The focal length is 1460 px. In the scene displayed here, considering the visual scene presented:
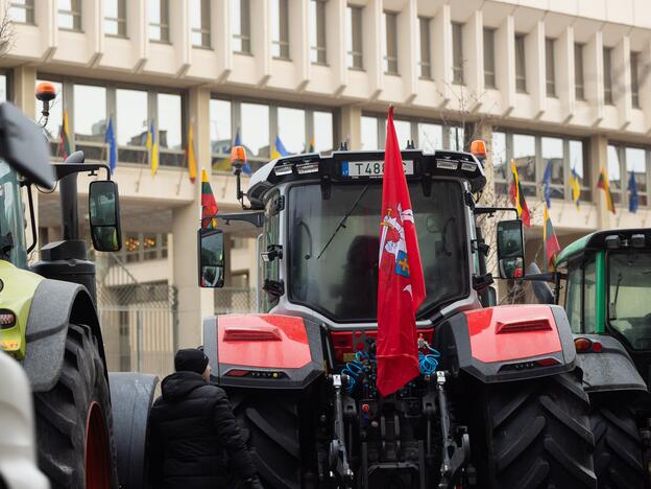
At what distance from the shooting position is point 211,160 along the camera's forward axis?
37007mm

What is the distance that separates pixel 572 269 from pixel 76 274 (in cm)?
503

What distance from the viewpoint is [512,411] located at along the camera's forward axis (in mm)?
8370

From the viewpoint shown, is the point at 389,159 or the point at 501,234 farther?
the point at 501,234

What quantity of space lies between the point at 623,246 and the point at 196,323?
2595cm

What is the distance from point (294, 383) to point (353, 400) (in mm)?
450

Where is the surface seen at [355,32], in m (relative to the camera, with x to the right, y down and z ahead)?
(0.79, -5.63, 38.77)

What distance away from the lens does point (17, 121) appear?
164 inches

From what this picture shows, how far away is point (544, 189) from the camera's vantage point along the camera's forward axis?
38.1 metres

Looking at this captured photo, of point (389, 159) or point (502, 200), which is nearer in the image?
point (389, 159)

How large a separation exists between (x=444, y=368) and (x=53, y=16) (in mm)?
25477

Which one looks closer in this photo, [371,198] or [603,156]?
[371,198]

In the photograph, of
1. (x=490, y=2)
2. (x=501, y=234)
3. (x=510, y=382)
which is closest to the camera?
(x=510, y=382)

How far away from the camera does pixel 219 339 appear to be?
858cm

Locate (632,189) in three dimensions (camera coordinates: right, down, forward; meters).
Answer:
(9.01, -1.61, 42.47)

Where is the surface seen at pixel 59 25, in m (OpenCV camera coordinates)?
(-6.13, -5.05, 33.85)

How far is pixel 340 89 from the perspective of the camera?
123ft

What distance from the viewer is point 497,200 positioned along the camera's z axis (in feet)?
92.0

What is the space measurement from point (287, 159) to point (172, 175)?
27.1 meters

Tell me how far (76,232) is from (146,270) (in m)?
41.4

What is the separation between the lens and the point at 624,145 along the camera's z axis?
45494 mm

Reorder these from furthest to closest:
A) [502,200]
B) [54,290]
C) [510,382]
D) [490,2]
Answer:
1. [490,2]
2. [502,200]
3. [510,382]
4. [54,290]

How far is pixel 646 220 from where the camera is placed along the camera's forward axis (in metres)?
46.1
